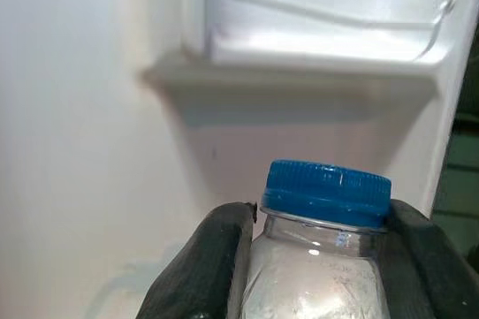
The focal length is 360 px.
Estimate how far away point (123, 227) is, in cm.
22.5
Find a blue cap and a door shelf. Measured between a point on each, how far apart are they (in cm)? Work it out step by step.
Blue cap: pixel (327, 192), depth ≈ 8.2 cm
Door shelf: pixel (295, 59), depth ≈ 19.5 cm
Difference across the image ≈ 6.7 cm
Depth difference = 19.5 - 8.2 = 11.3 cm
Distance = √(difference across the image² + depth difference²) = √(6.7² + 11.3²) = 13.1 cm
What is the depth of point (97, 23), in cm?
18.2
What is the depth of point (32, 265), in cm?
20.9
